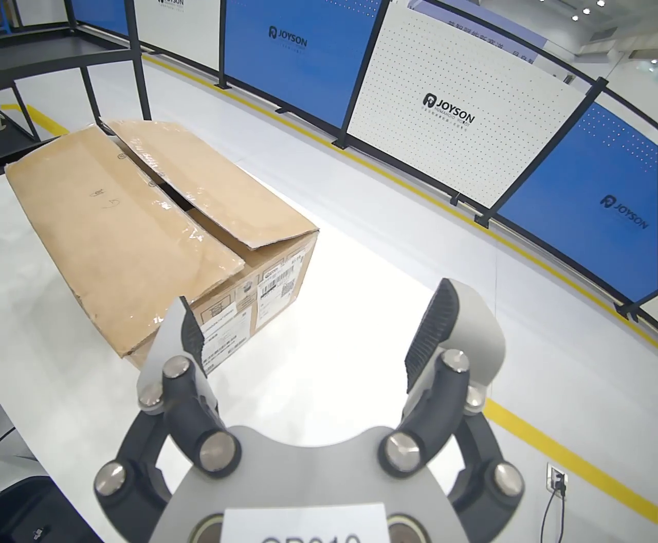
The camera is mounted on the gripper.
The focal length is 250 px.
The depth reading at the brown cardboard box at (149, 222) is 0.25 m.
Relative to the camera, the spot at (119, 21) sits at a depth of 2.24 m.
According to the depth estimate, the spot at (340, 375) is 0.38 m from the camera.
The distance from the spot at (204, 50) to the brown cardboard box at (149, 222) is 2.98 m.
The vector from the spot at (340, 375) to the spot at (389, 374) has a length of 0.08 m.
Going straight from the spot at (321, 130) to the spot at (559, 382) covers 2.50 m.
